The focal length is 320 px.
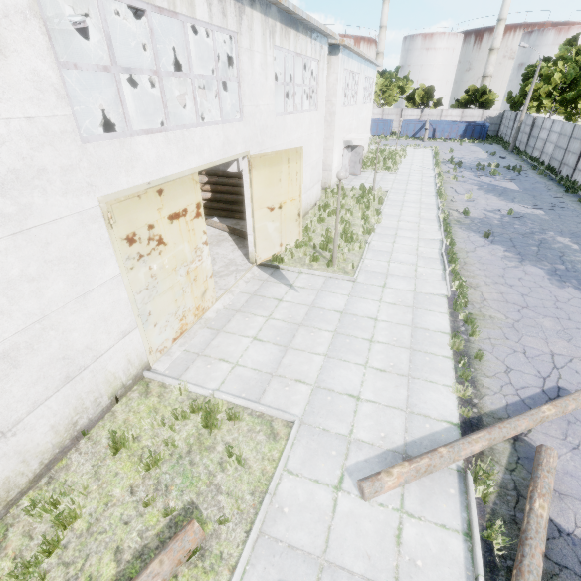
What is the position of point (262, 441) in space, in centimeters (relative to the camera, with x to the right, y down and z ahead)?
(-53, 285, 605)

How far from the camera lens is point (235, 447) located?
5462mm

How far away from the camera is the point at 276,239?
12.4 m

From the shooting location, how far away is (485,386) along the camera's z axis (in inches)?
281

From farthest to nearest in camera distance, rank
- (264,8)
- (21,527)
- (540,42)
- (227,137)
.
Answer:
(540,42) > (264,8) > (227,137) > (21,527)

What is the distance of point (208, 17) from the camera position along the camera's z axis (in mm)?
7289

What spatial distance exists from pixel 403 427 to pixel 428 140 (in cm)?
4902

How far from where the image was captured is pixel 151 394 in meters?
7.01

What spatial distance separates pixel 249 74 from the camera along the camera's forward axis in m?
9.34

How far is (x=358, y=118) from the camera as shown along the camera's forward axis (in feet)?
86.8

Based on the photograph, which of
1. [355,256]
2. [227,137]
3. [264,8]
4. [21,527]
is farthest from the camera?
[355,256]

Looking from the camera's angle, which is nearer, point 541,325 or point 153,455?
point 153,455

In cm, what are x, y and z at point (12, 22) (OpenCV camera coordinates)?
(-346, -334, 401)

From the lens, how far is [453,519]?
193 inches

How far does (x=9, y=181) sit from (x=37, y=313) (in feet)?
6.31

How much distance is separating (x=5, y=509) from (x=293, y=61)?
15014 millimetres

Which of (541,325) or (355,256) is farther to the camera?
(355,256)

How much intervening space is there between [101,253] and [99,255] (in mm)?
53

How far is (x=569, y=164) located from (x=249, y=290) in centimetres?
2908

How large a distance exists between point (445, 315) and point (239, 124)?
8.29m

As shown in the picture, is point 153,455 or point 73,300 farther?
point 153,455

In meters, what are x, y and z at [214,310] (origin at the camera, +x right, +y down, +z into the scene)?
(-2.28, 0.61, 9.60)

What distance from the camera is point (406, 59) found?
73.3 metres
